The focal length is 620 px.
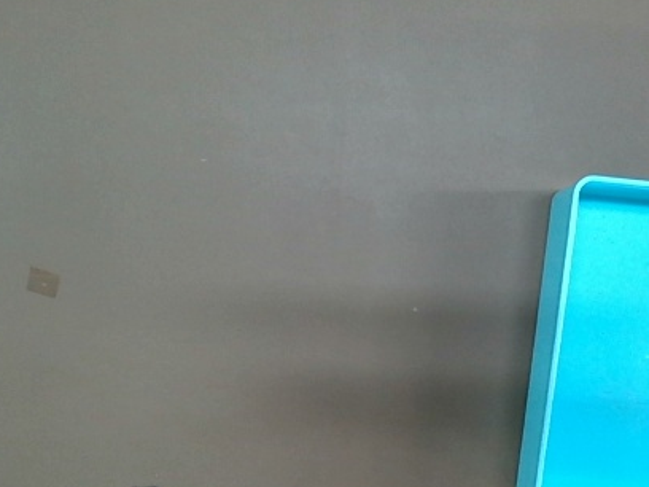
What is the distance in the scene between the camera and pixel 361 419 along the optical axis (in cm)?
58.5

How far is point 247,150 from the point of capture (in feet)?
1.902

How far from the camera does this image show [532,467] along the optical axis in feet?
1.651

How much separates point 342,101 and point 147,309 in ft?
0.880

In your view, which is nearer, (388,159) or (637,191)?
(637,191)

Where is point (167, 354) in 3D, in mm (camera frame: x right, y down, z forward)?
(-148, 107, 602)

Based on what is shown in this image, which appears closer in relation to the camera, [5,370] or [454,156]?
[454,156]

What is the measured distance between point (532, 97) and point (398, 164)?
134 mm

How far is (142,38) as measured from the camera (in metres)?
0.584

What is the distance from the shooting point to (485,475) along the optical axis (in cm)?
57.4

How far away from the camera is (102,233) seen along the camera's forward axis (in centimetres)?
60.1

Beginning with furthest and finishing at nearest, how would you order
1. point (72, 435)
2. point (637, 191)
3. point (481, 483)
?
point (72, 435) → point (481, 483) → point (637, 191)

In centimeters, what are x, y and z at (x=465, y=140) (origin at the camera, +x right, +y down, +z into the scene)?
(12.9, -9.3, 55.6)

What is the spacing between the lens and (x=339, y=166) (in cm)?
57.1

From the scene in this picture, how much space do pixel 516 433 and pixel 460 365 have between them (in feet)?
0.287

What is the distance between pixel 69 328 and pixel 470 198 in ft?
1.312

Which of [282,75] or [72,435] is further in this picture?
[72,435]

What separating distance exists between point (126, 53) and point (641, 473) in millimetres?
626

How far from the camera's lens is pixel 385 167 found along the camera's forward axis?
1.858 ft

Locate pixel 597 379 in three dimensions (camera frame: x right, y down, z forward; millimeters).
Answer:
(260, 129, 555)

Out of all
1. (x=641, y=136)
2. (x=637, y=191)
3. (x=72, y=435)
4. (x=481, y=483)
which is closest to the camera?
(x=637, y=191)

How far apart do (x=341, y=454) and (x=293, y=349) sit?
11.4cm

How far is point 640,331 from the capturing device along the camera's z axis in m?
0.548
